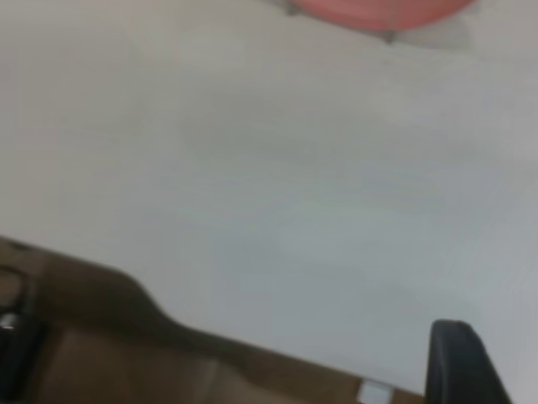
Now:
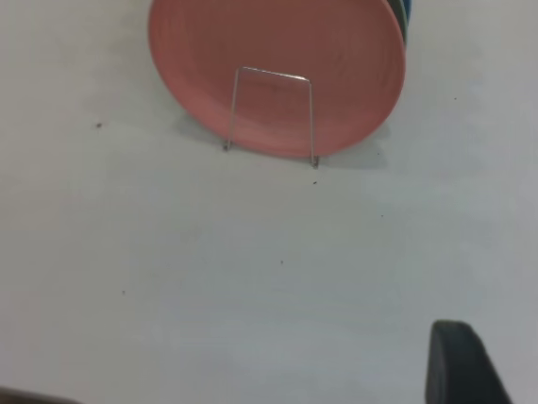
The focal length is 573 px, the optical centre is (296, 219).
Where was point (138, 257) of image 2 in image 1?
[191, 128]
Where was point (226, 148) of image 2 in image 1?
[292, 12]
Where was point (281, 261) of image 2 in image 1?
[340, 148]
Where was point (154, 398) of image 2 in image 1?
[202, 275]
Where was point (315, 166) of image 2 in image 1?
[389, 41]
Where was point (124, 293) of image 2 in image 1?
[175, 165]
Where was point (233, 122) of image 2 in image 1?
out of view
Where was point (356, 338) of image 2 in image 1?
[410, 237]
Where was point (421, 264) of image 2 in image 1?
[492, 165]
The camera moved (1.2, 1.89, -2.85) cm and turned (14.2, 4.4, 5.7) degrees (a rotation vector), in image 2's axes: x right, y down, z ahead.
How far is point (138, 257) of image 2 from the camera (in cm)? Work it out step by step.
Same point in image 1: (191, 128)
Lens distortion: small
With the camera's turn undone = (191, 128) rotated by (-14.2, -4.4, -5.7) degrees = (144, 284)
Parallax in y = 284 − 257 = 27 px
Pixels from centre = 284 − 219 = 65 px
Depth = (focal length × move down − pixels from centre × move ahead) / parallax = (573 × 1.89 − 65 × (-2.85)) / 27 = (1082.97 − (-185.25)) / 27 = 1268.22 / 27 = 47.0 cm
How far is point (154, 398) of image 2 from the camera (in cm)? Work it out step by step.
Same point in image 1: (202, 275)
Lens distortion: small
With the camera's turn undone = (202, 275) rotated by (-14.2, -4.4, -5.7) degrees = (163, 439)
Parallax in y = 439 − 398 = 41 px
Pixels from centre = 439 − 219 = 220 px
Depth = (focal length × move down − pixels from centre × move ahead) / parallax = (573 × 1.89 − 220 × (-2.85)) / 41 = (1082.97 − (-627)) / 41 = 1709.97 / 41 = 41.7 cm
